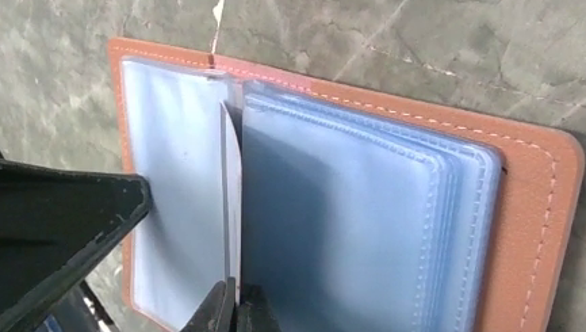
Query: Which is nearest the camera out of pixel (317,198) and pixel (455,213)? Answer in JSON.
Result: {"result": "pixel (455,213)"}
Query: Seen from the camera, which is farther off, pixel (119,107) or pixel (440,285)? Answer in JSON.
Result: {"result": "pixel (119,107)"}
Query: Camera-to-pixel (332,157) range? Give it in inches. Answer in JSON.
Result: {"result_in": 5.2}
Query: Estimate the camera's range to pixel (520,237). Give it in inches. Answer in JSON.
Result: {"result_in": 4.1}
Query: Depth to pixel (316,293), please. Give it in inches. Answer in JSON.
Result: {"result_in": 5.7}
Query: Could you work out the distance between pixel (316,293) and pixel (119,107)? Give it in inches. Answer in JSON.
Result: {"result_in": 4.1}
